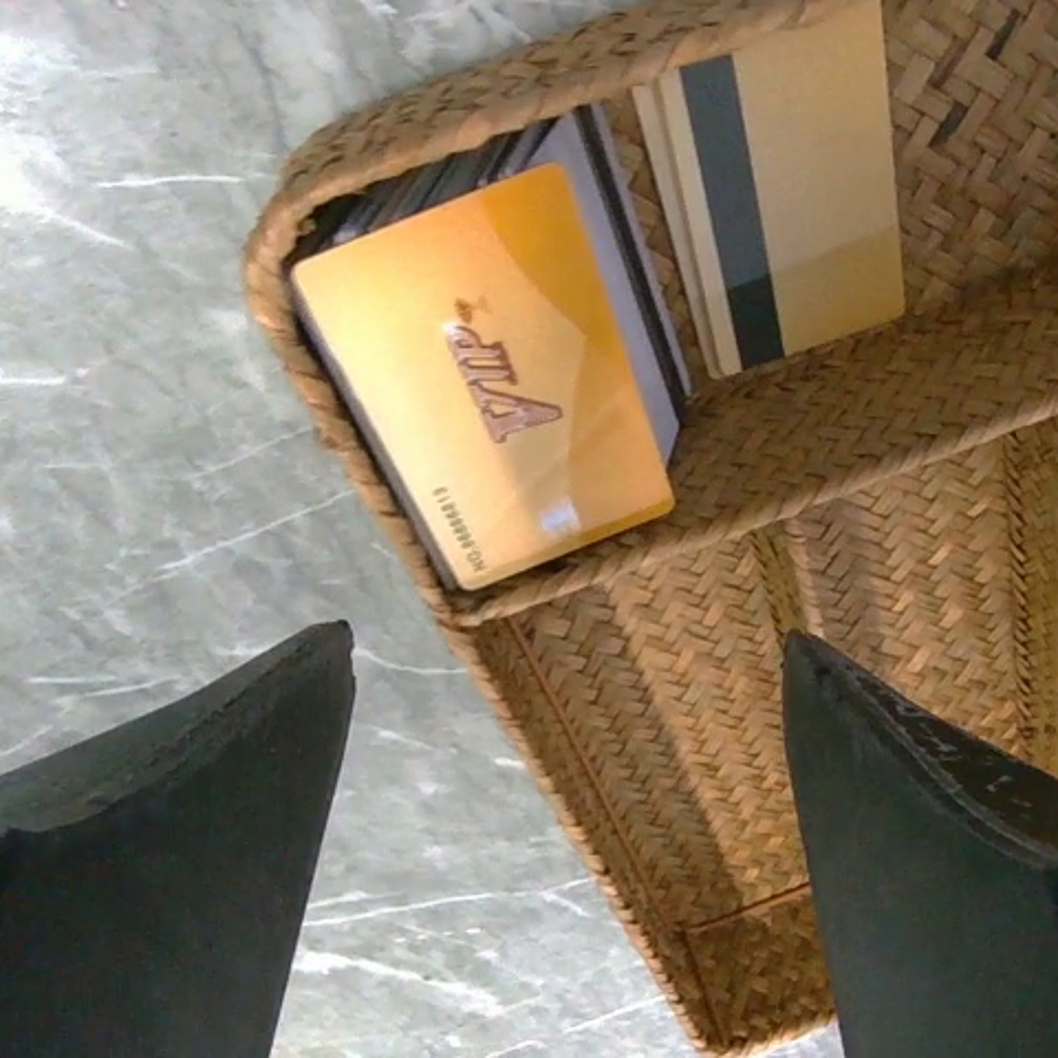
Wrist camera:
<question>Of the two upright gridlines in a rule-of-thirds overlay, which one, left or right, is closer to the woven tray near x=1056, y=490?</question>
<answer>right</answer>
<question>Panning which way, right or left, would carry the woven tray near x=1056, y=490 out of view before it ever reaches the centre?</question>
<answer>left</answer>
